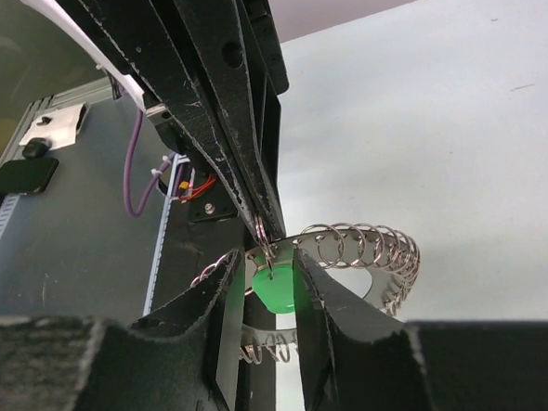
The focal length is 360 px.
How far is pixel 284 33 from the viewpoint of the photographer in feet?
2.235

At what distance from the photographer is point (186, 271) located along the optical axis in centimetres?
45.2

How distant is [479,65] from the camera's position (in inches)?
18.61

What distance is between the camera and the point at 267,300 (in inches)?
6.88

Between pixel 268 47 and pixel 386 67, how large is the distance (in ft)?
1.336

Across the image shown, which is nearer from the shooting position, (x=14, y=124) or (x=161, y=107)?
(x=161, y=107)

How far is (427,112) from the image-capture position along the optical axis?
18.11 inches

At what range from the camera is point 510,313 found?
1.032 feet

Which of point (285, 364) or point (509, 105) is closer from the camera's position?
point (285, 364)

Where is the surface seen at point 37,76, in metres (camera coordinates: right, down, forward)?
(-0.584, -0.319, 0.890)

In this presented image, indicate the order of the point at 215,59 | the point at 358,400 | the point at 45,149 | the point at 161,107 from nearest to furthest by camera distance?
the point at 358,400 → the point at 215,59 → the point at 161,107 → the point at 45,149

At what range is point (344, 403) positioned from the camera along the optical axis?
0.061m

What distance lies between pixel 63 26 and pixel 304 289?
17.32 inches

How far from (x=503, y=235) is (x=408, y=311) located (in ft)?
0.395

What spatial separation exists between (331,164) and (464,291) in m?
0.215

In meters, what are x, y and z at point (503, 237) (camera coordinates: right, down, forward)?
(0.223, 0.031, 0.350)

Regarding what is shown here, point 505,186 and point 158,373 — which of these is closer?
point 158,373

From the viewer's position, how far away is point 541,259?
1.079 ft

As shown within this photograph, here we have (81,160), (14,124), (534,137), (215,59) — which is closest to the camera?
(215,59)

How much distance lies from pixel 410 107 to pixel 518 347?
489 mm

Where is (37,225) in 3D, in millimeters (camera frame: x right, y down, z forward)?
(-401, 35, 606)

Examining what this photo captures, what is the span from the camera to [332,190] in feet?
1.462

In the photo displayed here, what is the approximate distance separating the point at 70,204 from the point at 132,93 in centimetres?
29.5
